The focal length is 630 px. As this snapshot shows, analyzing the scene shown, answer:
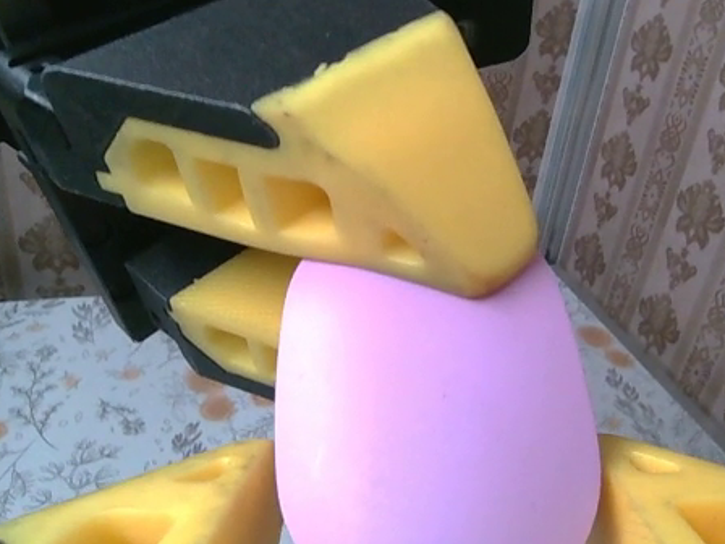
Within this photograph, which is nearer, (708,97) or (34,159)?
(34,159)

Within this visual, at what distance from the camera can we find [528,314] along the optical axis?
86mm

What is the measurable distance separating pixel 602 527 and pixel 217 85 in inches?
2.99

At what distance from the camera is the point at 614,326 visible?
2.390ft

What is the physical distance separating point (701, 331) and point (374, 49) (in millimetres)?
649

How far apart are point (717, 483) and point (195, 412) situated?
1.696ft

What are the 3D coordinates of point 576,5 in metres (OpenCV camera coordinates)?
(0.255, -0.317, 0.711)

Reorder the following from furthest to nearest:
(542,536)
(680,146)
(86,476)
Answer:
(680,146) → (86,476) → (542,536)

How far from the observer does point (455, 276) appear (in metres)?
0.084

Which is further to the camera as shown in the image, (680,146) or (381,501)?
(680,146)

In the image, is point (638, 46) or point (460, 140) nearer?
point (460, 140)

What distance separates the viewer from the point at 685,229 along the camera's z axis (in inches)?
25.06

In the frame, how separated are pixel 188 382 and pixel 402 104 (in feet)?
1.745

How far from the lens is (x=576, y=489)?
0.255 feet

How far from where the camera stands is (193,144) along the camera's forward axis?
8.7 cm

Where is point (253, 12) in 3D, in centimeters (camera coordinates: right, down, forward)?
(-1.7, -4.0, 9.7)

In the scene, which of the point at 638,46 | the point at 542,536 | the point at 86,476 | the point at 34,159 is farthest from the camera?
the point at 638,46

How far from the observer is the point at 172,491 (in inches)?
3.09

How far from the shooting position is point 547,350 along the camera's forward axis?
0.277 feet

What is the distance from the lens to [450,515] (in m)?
0.075

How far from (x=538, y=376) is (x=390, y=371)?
1.9 cm

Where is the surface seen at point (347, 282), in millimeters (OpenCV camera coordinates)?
(-2, 1, 89)
